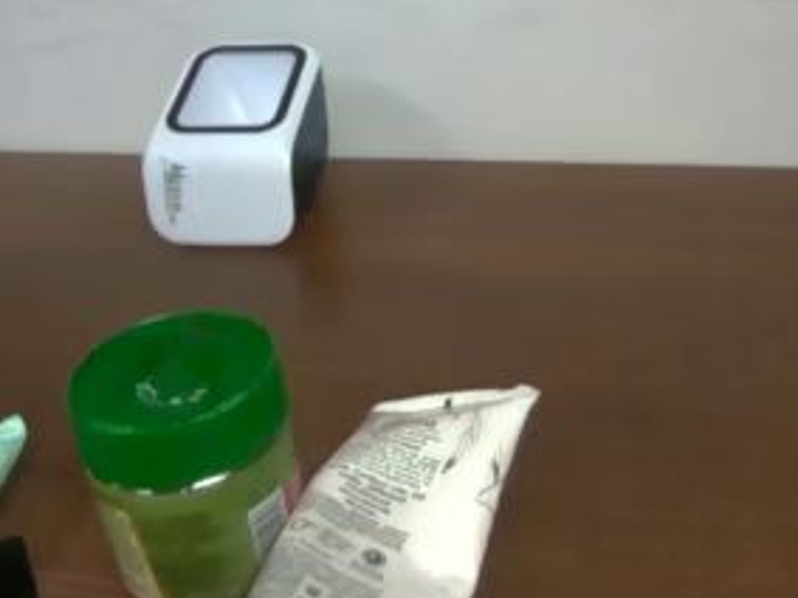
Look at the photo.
Prompt: Which direction of camera yaw, right or left, would take the green lid farther from the middle of the image?
Response: right

Prompt: Would lifting the green lid straight up in the picture leave it on the left side of the image?
Response: yes

